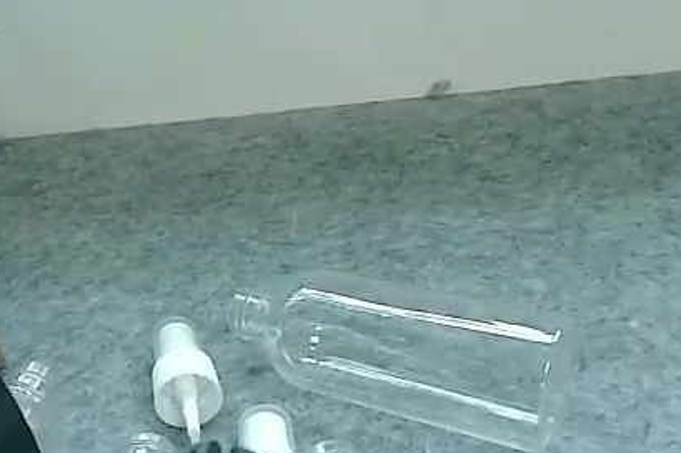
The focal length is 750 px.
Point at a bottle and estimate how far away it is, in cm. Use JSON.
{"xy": [403, 350], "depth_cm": 26.3}
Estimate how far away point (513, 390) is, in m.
0.247
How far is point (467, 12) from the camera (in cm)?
38.5
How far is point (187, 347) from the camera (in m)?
0.261
